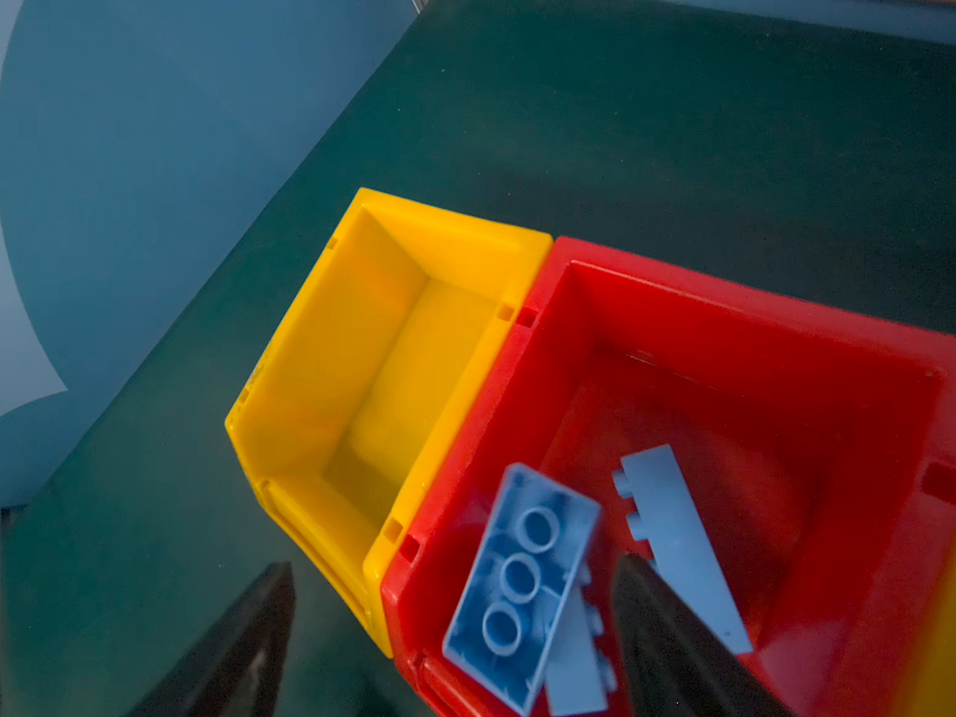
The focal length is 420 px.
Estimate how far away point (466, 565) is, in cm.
16.7
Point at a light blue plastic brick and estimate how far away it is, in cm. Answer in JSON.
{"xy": [541, 524], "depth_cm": 15.7}
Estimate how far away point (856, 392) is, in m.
0.132
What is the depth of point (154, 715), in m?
0.061
